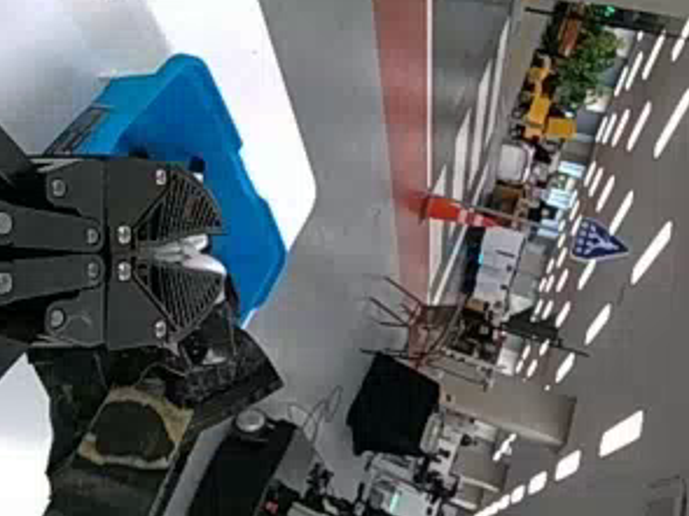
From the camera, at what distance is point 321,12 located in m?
2.306

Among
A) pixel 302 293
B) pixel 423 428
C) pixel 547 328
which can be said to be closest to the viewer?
pixel 302 293

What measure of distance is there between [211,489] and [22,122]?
2.231 metres

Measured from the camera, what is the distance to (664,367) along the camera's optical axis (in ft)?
14.236

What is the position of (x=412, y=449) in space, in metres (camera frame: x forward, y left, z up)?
(4.870, -0.664, -1.857)

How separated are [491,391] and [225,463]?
555.6cm

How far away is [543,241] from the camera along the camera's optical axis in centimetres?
850.9

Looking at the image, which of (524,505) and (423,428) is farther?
(524,505)

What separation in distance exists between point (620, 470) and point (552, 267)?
4288mm

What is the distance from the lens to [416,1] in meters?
3.359

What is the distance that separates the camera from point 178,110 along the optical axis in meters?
0.441

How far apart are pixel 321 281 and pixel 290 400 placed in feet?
2.762

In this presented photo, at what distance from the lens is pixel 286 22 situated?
2.076 m

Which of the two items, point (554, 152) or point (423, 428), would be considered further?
point (554, 152)

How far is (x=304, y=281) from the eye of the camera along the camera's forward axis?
3079 mm

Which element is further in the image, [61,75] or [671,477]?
[671,477]

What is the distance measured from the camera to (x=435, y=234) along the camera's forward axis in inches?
242.53

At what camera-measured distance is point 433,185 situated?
5373 millimetres

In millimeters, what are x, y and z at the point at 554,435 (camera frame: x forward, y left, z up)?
(6570, -2818, -2380)

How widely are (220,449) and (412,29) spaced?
9.438 ft

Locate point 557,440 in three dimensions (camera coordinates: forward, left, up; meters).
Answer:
(6.529, -2.833, -2.428)

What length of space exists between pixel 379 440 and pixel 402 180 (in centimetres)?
251.8

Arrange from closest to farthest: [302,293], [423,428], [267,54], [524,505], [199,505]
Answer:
1. [267,54]
2. [199,505]
3. [302,293]
4. [423,428]
5. [524,505]
